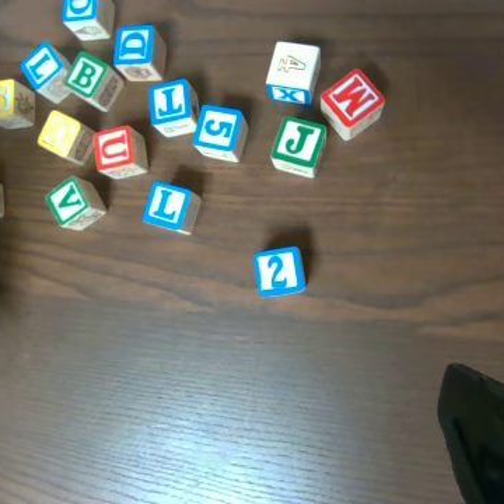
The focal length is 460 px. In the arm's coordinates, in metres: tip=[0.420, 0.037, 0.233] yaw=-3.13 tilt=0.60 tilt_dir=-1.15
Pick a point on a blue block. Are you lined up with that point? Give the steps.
Blue block: pixel (276, 263)
Where the gripper would land if lowered vertically: (283, 337)
Gap right in the image ≈ 0.000 m
Gap up in the image ≈ 0.049 m
Image right, in the arm's axes = (cos(yaw), sin(yaw)) = (cos(-3.13), sin(-3.13)) = (-1.000, -0.012)
Image up, in the arm's axes = (-sin(yaw), cos(yaw)) = (0.012, -1.000)
Move = gap right · image right + gap up · image up = 0.000 · (-1.000, -0.012) + 0.049 · (0.012, -1.000) = (0.001, -0.049) m
Goal = tip + move = (0.420, 0.037) + (0.001, -0.049) = (0.421, -0.012) m
Distance to move = √(0.001² + (-0.049)²) = 0.049 m
Lined up (within 0.02 m)? 0.049 ≥ 0.02, so no
